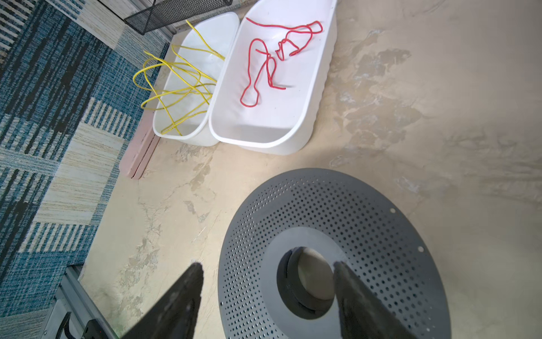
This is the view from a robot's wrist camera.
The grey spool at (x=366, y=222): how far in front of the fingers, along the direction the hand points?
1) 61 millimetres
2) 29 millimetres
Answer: 1) 61 millimetres
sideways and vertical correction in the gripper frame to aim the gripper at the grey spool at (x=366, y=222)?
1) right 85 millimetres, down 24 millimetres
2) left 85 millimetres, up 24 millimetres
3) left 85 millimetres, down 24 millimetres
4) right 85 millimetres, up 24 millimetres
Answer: 1) right 85 millimetres, down 24 millimetres
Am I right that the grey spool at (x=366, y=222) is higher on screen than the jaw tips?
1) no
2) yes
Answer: 2) yes
